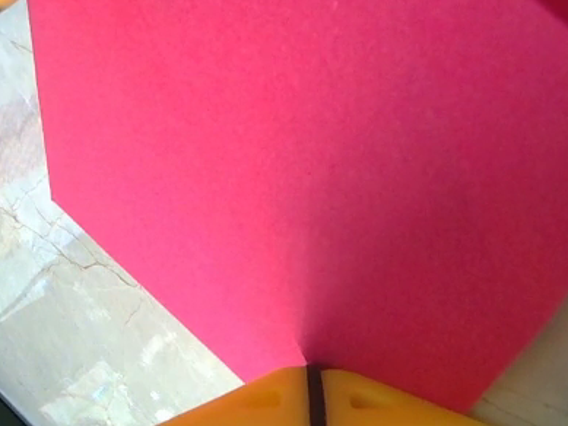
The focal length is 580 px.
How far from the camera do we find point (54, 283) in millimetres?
164

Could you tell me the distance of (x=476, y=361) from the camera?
0.067 metres

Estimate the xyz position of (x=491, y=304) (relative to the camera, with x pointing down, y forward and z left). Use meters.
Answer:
(0.010, 0.061, -0.022)

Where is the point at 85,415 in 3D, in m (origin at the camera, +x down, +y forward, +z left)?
(0.073, 0.214, 0.072)

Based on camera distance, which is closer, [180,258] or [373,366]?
[373,366]

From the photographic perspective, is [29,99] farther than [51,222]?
No

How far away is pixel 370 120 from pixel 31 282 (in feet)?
0.491

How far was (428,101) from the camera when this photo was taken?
0.054 m

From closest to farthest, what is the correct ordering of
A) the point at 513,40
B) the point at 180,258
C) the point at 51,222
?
the point at 513,40, the point at 180,258, the point at 51,222

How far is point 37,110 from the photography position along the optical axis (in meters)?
0.118

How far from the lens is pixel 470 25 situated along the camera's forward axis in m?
0.048

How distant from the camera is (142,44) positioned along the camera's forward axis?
80mm

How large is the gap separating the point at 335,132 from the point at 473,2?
0.022 metres

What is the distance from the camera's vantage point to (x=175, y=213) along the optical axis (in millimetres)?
97

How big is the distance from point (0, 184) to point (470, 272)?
135 mm

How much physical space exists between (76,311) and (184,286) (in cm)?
6.9

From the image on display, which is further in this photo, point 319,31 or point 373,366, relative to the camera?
point 373,366

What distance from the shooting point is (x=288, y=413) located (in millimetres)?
75

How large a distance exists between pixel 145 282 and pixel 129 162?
0.031m

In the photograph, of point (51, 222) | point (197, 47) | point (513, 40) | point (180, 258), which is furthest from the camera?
point (51, 222)

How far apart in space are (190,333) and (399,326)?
0.059m

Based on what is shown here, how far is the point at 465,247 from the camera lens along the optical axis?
6.0 centimetres

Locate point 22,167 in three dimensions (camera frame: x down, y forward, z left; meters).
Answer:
(-0.011, 0.138, 0.062)
